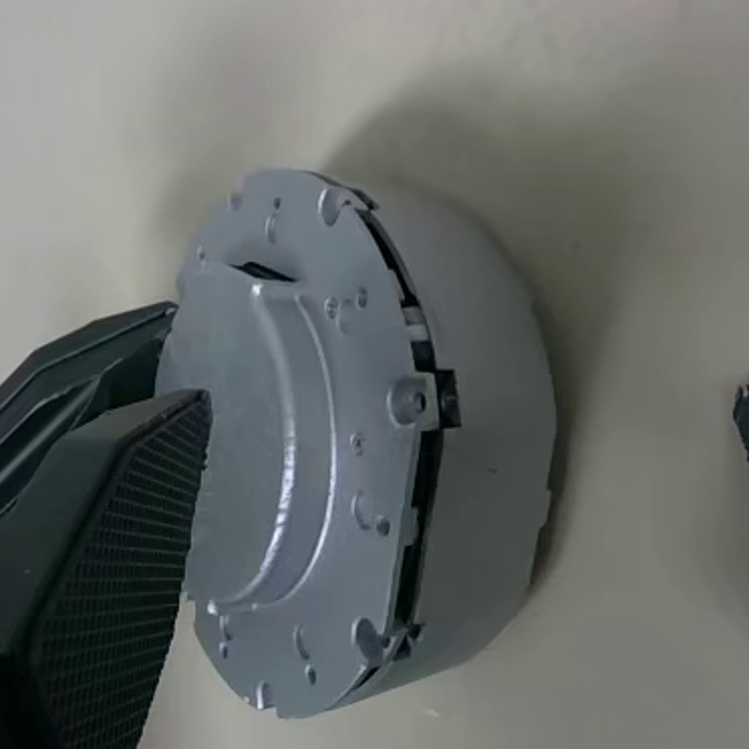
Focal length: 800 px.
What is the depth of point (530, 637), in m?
0.129
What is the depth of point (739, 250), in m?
0.101
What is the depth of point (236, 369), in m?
0.123
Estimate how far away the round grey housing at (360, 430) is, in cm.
11.3
